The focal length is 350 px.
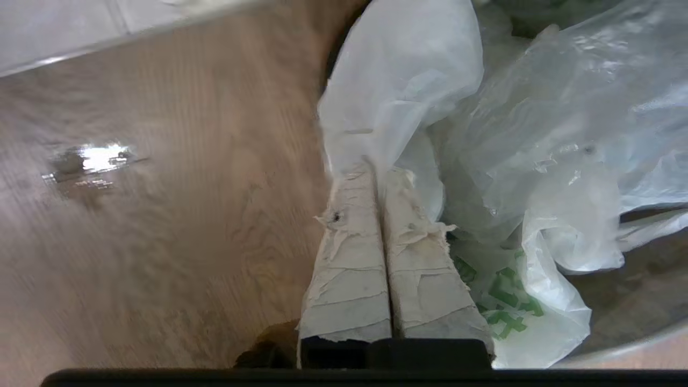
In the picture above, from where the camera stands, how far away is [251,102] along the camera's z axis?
416 millimetres

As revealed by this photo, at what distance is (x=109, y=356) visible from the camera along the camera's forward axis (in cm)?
54.4

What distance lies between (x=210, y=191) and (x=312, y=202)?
132 millimetres

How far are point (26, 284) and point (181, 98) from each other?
0.36 metres

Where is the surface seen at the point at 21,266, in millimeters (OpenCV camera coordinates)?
(-453, 100, 479)

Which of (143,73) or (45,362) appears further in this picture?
(45,362)

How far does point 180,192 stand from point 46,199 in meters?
0.17

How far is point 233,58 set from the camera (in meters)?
0.40

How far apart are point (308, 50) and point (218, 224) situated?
253 millimetres

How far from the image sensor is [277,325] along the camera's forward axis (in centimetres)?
53.7

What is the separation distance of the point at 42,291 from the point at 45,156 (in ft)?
0.68

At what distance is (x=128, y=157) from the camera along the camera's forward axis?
1.419 ft

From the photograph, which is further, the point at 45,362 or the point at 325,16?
the point at 45,362

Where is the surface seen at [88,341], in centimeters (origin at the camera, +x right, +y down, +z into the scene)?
(-40.0, 22.6, 53.3)

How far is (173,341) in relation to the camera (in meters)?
0.54

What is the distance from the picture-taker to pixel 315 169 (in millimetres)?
451

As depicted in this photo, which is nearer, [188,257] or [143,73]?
[143,73]

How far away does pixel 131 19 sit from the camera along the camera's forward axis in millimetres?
380

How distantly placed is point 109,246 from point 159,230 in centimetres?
7.7

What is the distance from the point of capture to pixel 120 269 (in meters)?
0.49

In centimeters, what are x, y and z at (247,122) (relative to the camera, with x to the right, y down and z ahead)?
(-12.1, -8.9, 42.5)
